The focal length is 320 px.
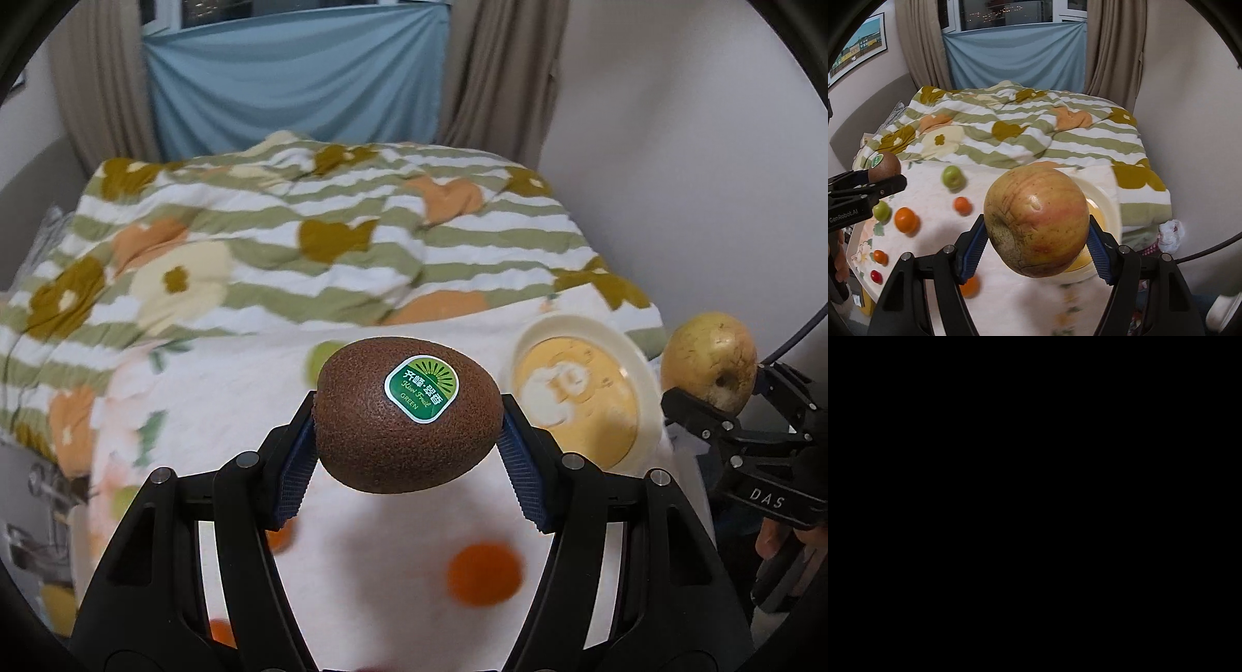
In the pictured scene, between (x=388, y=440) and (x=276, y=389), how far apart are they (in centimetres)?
24.3

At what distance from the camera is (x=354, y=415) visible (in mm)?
82

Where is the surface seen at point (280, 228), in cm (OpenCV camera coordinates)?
(-29.6, -20.0, 66.1)

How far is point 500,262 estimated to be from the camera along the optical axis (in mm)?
694

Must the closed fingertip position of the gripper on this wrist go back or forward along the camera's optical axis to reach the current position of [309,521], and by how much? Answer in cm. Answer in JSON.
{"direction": "forward", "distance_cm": 8.2}

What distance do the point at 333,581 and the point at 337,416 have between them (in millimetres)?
211

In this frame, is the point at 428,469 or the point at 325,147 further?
the point at 325,147

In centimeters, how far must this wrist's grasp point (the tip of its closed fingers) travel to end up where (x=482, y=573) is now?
15.9

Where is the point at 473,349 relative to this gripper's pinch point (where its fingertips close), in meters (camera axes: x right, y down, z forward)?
(0.066, 0.000, 0.205)

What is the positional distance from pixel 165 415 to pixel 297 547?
190 millimetres

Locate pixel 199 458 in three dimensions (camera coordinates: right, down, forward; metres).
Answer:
(-0.198, 0.133, 0.227)

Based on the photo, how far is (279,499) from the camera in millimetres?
61

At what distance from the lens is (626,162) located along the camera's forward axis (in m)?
0.732

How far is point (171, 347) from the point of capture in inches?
11.73

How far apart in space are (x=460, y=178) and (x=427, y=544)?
0.928 metres

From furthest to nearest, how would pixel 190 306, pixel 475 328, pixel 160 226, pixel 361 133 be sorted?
pixel 361 133, pixel 160 226, pixel 190 306, pixel 475 328

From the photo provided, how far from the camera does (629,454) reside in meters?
0.251

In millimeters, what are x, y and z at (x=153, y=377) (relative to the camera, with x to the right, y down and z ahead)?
(-290, 70, 266)

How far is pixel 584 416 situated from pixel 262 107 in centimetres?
150.2

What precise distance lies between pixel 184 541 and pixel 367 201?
2.726ft

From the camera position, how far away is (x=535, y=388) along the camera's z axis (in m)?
0.303

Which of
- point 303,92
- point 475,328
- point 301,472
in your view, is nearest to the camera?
point 301,472

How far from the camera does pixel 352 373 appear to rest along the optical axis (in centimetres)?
8.8

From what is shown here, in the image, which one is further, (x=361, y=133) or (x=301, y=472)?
(x=361, y=133)

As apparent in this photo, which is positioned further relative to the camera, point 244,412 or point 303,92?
point 303,92

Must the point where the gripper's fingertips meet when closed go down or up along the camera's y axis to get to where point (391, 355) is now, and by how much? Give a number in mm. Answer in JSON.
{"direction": "up", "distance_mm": 24}

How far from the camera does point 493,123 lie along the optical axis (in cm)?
117.5
